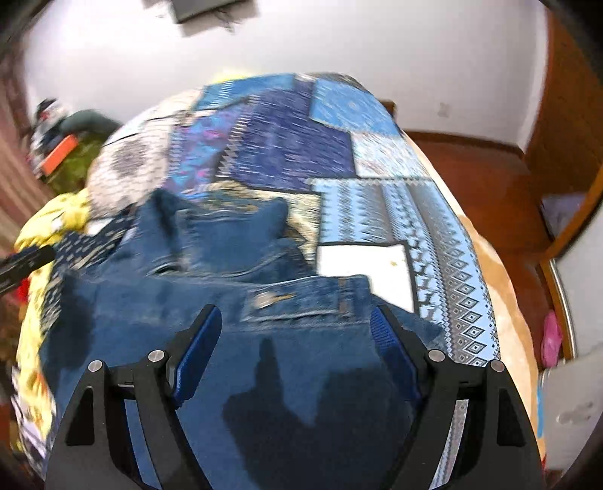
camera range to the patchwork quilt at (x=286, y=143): 37.2cm
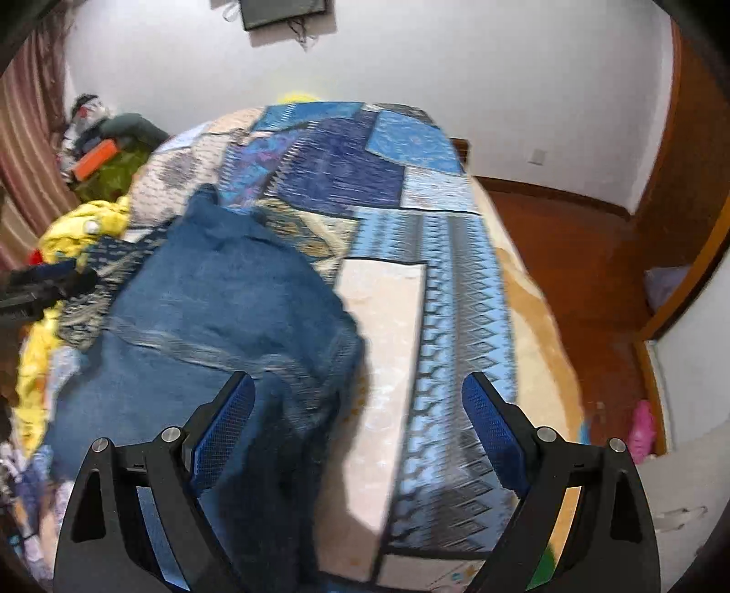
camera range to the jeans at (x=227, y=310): 18.3cm
